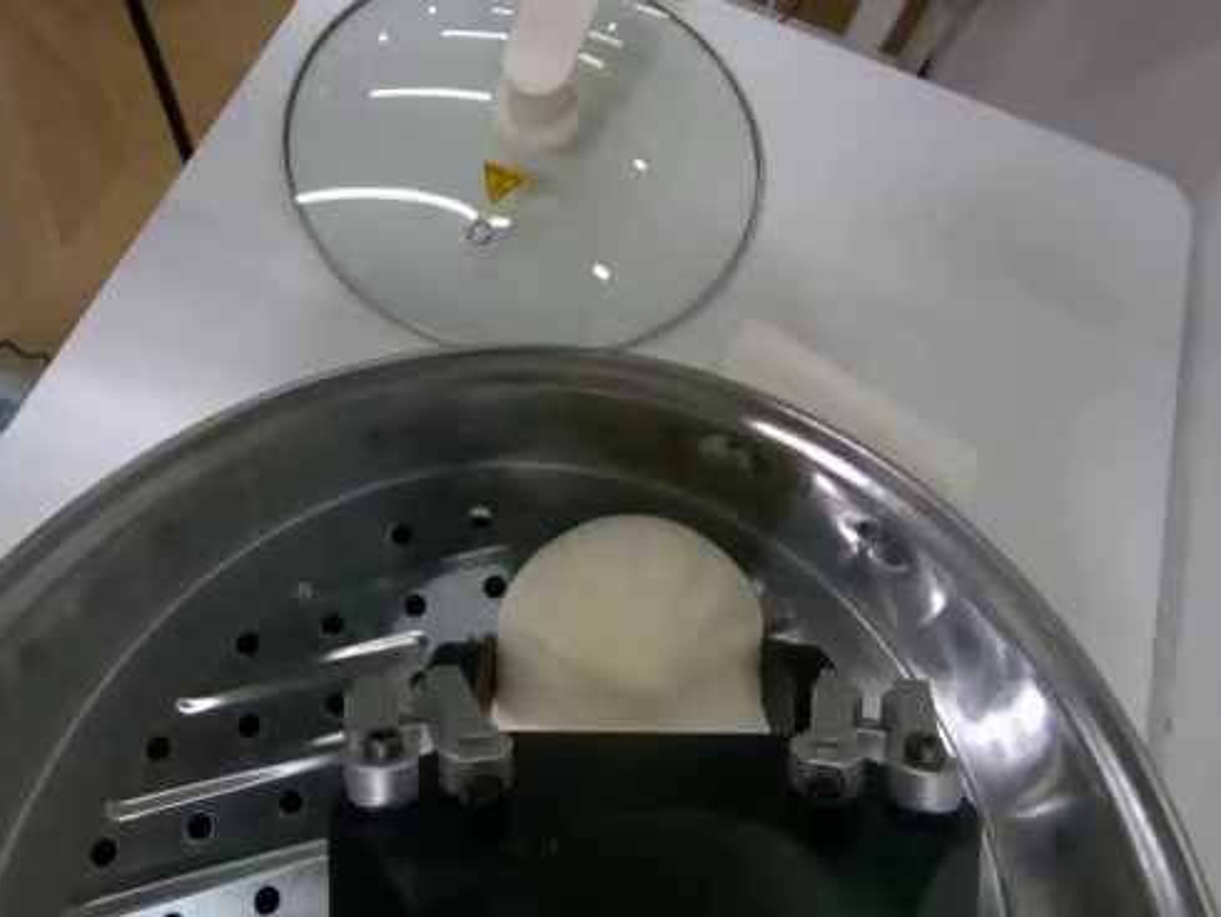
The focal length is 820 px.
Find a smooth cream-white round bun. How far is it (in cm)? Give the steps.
Location: (626, 624)
Endpoints: (497, 622), (763, 622)
Size in the image = 763 - 497 = 266 px
Real size: about 7.4 cm
Depth = focal length * real size / size in the image = 820 * 7.4 / 266 = 22.8 cm
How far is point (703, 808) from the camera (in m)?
0.14
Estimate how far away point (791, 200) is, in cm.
49.7
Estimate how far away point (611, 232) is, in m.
0.47
